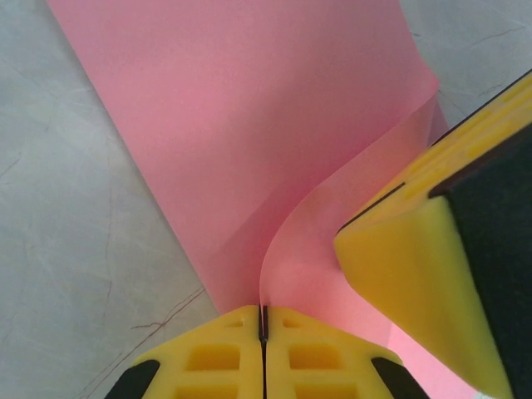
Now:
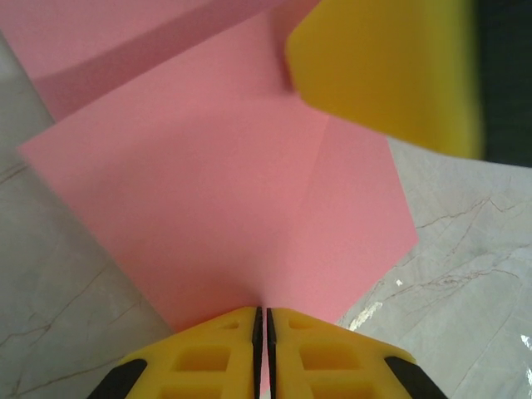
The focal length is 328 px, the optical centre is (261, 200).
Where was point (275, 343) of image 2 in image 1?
on the gripper
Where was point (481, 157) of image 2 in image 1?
moved
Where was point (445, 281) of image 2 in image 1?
out of view
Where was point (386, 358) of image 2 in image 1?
on the gripper
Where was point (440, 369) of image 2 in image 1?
out of view
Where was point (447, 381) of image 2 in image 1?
out of view
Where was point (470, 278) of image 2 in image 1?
out of view
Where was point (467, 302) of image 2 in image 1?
out of view
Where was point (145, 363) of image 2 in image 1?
on the gripper
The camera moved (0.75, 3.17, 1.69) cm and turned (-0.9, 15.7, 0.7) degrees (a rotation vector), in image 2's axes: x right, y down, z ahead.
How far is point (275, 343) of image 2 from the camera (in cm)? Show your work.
Same point in image 1: it moves with the camera, so can't triangulate
Depth by eye ≈ 7.0 cm
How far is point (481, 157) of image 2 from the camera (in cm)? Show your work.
Same point in image 1: it moved, so can't triangulate
Depth by eye ≈ 4.7 cm
